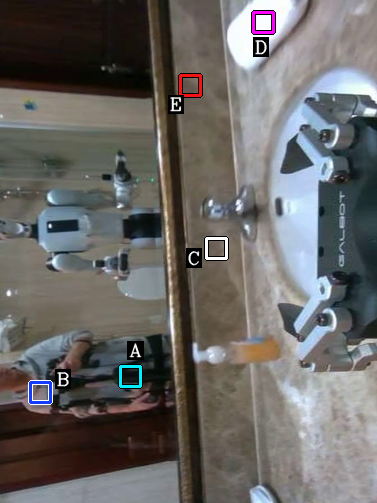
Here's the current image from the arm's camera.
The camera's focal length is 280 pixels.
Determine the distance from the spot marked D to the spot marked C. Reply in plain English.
The actual distance between the spot marked D and the spot marked C is close to 432 mm.
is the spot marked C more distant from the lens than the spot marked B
no
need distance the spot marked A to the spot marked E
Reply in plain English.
The Euclidean distance from the spot marked A to the spot marked E measures 1013 mm.
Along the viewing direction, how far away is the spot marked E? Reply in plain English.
The spot marked E has a depth from the camera of 669 mm.
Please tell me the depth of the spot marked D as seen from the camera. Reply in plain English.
The spot marked D has a depth from the camera of 457 mm.
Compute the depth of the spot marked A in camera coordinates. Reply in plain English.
The camera is separated from the spot marked A by 1080 mm.
